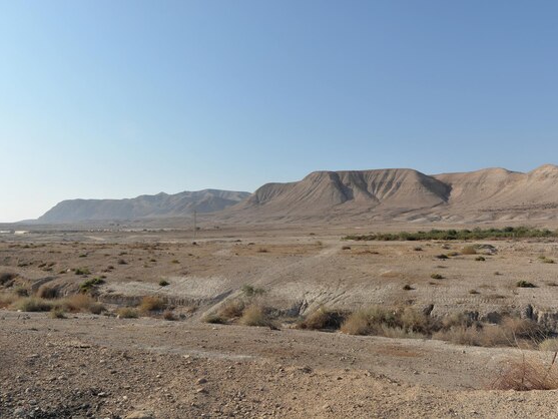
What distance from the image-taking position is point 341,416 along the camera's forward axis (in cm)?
748

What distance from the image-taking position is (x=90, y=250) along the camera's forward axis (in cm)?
5666

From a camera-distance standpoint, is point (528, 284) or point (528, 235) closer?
point (528, 284)

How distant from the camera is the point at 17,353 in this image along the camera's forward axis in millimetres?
10923

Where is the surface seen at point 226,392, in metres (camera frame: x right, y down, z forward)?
(-0.95, 3.34, 8.92)

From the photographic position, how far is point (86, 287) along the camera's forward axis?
95.8 ft

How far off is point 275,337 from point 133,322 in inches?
252

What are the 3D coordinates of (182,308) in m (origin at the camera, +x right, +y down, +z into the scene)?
(-4.94, 5.07, 25.06)

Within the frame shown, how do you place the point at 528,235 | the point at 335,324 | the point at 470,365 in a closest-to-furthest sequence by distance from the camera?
the point at 470,365, the point at 335,324, the point at 528,235

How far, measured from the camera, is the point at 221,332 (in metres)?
16.2

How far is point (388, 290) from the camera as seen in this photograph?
974 inches

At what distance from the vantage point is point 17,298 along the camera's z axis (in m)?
25.9

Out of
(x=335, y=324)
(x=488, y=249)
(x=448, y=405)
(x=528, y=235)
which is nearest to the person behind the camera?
(x=448, y=405)

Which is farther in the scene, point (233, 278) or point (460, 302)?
point (233, 278)

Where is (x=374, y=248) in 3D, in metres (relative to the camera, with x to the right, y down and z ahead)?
(9.93, 4.04, 50.91)

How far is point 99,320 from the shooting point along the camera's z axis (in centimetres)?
1888

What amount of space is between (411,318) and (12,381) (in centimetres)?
1445

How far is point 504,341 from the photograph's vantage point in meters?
16.4

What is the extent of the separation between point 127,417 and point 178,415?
77 centimetres

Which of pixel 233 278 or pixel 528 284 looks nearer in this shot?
pixel 528 284

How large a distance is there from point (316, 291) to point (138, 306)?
30.4ft

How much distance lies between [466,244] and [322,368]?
4882 centimetres

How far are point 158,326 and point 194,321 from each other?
3985 mm
